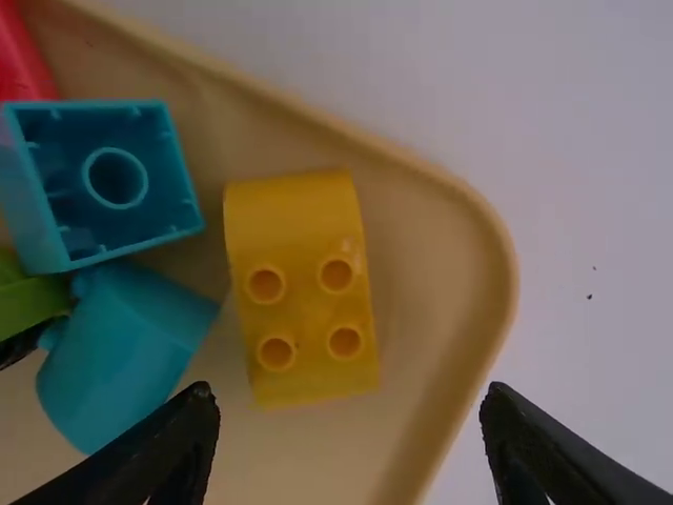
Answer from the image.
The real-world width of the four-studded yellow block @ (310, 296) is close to 1.2 inches.
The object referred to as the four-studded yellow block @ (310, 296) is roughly 2.2 inches long.
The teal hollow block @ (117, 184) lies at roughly 3.7 inches from the camera.
